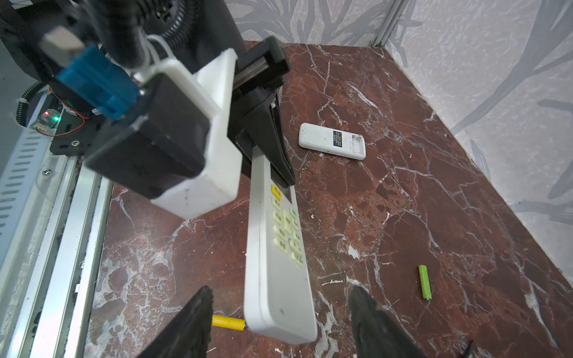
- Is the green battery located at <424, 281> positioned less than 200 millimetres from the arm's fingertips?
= no
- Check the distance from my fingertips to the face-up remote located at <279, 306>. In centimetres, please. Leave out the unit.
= 0.5
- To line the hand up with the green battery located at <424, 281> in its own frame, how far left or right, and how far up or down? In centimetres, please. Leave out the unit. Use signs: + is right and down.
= (21.6, 16.9)
